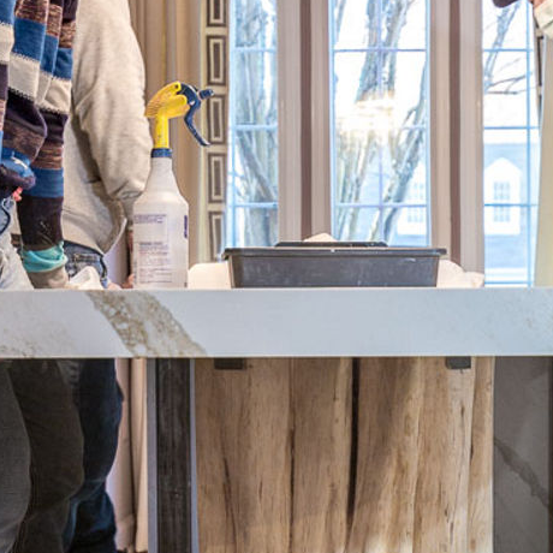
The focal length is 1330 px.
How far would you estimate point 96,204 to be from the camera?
260 centimetres

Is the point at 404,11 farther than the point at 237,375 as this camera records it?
Yes

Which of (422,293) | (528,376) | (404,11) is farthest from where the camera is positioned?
(404,11)

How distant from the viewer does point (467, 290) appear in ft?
4.09

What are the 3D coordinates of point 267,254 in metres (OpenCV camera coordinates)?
(-0.01, -0.02, 1.36)

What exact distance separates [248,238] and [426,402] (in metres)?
3.21

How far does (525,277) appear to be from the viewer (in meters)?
4.58

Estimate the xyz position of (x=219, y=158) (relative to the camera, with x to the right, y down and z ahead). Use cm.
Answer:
(-19, -39, 442)

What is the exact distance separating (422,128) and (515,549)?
8.66 ft

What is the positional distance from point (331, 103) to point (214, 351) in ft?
11.3

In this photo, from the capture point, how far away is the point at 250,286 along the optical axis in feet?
4.53

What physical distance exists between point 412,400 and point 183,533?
0.84m

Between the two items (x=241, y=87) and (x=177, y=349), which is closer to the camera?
(x=177, y=349)

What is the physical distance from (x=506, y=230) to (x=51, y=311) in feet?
11.3

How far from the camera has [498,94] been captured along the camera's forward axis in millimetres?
4555

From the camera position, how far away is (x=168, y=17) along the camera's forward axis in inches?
173

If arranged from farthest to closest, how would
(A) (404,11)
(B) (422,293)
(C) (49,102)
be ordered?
1. (A) (404,11)
2. (C) (49,102)
3. (B) (422,293)

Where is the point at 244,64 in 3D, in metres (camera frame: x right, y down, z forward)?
(-0.11, -0.74, 4.60)

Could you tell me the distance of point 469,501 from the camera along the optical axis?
1499mm

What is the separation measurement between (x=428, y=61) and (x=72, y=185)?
7.48 feet

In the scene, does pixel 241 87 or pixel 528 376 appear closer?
pixel 528 376

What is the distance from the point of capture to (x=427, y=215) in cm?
458

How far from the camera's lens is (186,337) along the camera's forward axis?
125cm
